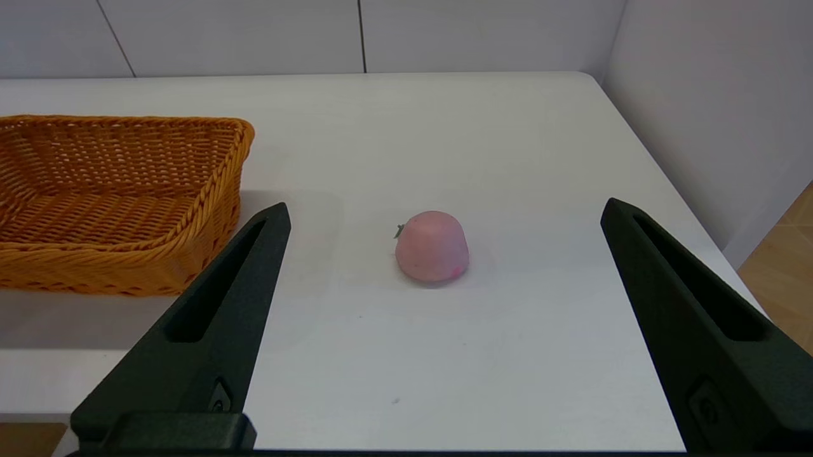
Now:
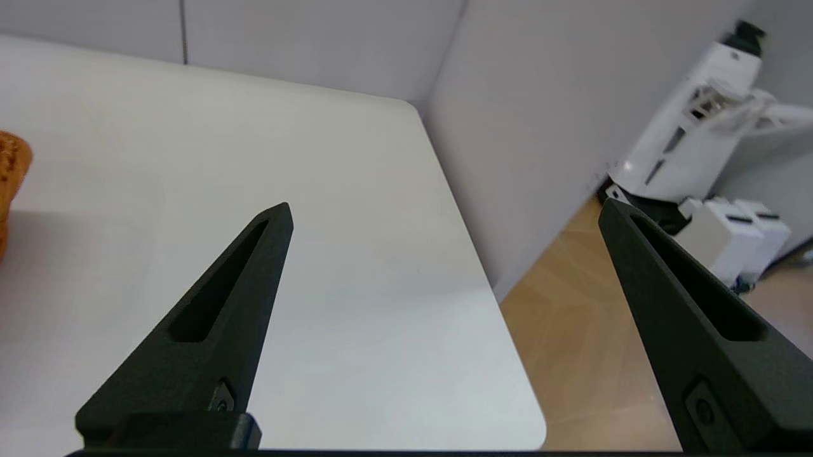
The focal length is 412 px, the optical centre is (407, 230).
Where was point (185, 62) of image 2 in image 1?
[364, 72]
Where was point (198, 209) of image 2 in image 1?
[381, 181]
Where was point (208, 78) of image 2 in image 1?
[382, 82]
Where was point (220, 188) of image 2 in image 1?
[399, 164]
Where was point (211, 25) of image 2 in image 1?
[384, 33]
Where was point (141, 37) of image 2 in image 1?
[330, 58]
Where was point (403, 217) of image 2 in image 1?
[590, 178]
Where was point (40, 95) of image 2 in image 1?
[263, 112]
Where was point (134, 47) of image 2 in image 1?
[325, 68]
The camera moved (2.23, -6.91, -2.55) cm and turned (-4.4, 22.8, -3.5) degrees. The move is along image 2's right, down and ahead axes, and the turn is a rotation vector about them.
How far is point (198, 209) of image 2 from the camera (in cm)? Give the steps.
Match in image 1: (381, 181)
Lens distortion: small
Without the rotation = (381, 181) rotated by (4.4, -22.8, 3.5) degrees = (206, 133)
Disparity in y = 133 - 209 = -76 px
Pixels from centre = 133 - 230 = -97 px
Depth = (focal length · move down - pixels from centre · move ahead) / disparity = (412 · (-6.91) - (-97) · (-2.55)) / (-76) = (-2846.92 - 247.35) / (-76) = -3094.27 / (-76) = 40.7 cm
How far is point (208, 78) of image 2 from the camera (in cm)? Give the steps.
Match in image 1: (382, 82)
Lens distortion: small
Without the rotation = (382, 82) rotated by (4.4, -22.8, 3.5) degrees = (212, 19)
Disparity in y = 19 - 78 = -59 px
Pixels from centre = 19 - 230 = -211 px
Depth = (focal length · move down - pixels from centre · move ahead) / disparity = (412 · (-6.91) - (-211) · (-2.55)) / (-59) = (-2846.92 - 538.05) / (-59) = -3384.97 / (-59) = 57.4 cm
